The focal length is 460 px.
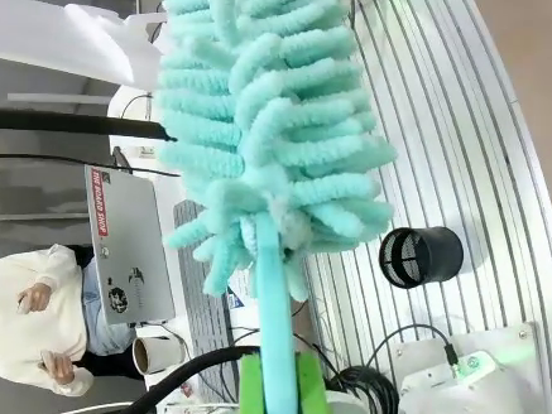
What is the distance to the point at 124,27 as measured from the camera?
0.903m

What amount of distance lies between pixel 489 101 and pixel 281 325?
1.869 ft

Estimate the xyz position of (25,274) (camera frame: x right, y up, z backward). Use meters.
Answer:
(-0.919, -0.234, -1.480)

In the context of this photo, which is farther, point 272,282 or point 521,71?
point 521,71

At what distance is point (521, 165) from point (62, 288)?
1.537 metres

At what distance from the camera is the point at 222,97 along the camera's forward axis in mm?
171

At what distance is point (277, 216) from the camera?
0.523ft

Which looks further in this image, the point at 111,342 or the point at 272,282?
the point at 111,342

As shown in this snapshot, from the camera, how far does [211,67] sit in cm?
17.1

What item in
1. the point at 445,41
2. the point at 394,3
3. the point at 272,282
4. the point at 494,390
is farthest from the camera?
the point at 394,3

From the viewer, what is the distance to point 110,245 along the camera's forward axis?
919mm

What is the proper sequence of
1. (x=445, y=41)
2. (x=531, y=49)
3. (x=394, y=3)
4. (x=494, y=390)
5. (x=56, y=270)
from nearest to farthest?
(x=531, y=49)
(x=494, y=390)
(x=445, y=41)
(x=394, y=3)
(x=56, y=270)

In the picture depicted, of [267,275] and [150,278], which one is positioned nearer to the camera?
[267,275]

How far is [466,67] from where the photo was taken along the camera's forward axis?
2.009ft

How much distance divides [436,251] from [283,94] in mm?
483

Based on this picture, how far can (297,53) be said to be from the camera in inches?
6.38

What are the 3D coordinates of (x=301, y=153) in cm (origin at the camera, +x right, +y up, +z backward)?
(0.9, 1.9, -15.8)

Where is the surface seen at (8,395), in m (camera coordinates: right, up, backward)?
(-1.406, -0.960, -1.935)

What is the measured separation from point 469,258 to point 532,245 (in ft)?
0.327

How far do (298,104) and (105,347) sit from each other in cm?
167.8

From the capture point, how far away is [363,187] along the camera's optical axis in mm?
160

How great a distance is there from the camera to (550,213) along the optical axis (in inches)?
20.42

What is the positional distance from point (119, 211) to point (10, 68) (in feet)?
8.570
